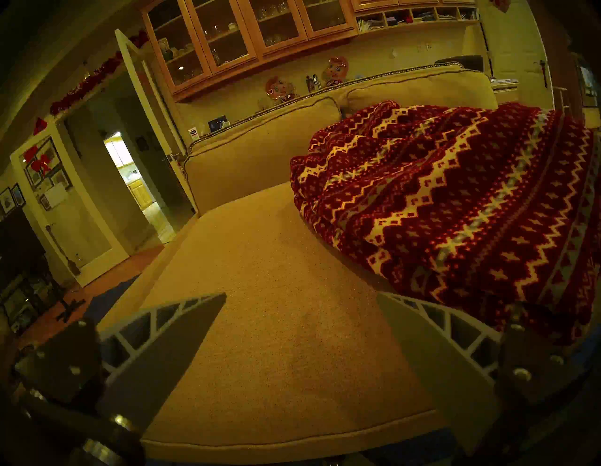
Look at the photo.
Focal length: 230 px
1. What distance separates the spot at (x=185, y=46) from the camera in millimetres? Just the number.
1670
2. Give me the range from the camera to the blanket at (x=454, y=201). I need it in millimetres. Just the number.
229
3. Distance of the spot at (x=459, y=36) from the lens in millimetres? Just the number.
1795
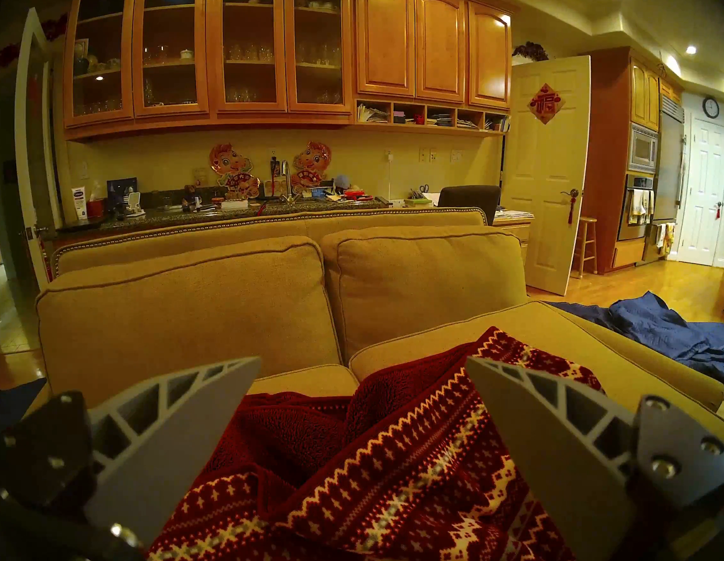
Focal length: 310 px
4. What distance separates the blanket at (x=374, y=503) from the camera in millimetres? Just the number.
285
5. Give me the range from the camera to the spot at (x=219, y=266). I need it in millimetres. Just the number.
643
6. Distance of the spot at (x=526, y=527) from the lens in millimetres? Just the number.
283
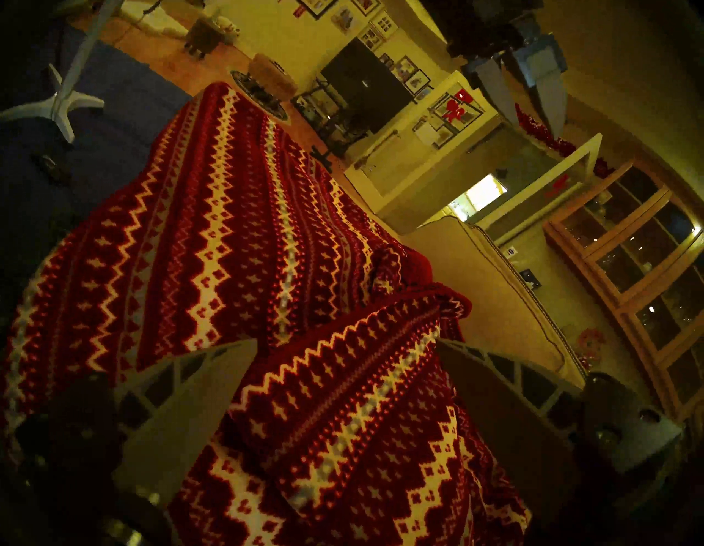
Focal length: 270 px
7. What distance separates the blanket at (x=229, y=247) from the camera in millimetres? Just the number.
229
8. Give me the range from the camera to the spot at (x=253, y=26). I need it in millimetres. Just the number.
3516
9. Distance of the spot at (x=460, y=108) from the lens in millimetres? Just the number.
3241
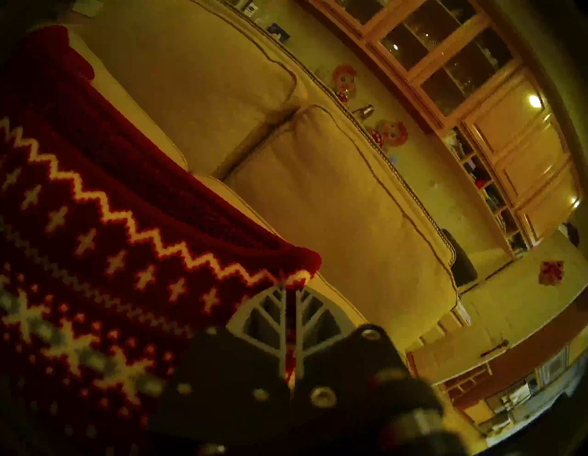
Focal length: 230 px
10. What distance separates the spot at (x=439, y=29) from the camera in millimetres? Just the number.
1200
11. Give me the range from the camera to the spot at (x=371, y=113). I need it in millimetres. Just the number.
1721
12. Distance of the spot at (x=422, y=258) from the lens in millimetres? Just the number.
486
